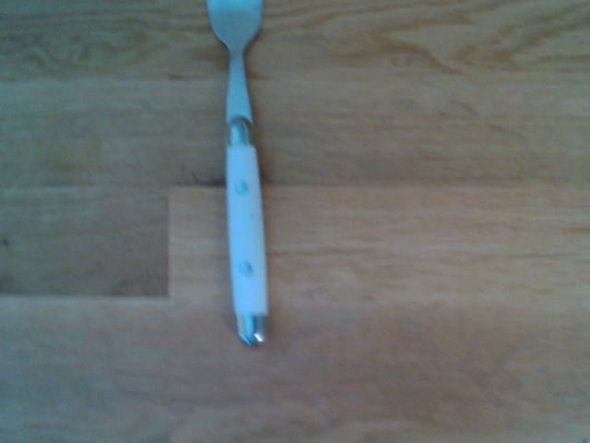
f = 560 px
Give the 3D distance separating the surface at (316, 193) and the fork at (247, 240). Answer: Approx. 1.6 inches.
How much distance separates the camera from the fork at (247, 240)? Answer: Approx. 9.7 inches.
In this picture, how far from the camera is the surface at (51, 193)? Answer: Approx. 10.7 inches.
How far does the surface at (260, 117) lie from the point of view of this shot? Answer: Approx. 10.6 inches.
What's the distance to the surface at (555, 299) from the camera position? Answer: Approx. 9.8 inches.
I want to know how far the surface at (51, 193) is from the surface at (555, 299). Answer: Approx. 9.4 inches.
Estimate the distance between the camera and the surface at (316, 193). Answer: Approx. 10.3 inches.
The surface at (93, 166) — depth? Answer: Approx. 10.7 inches.
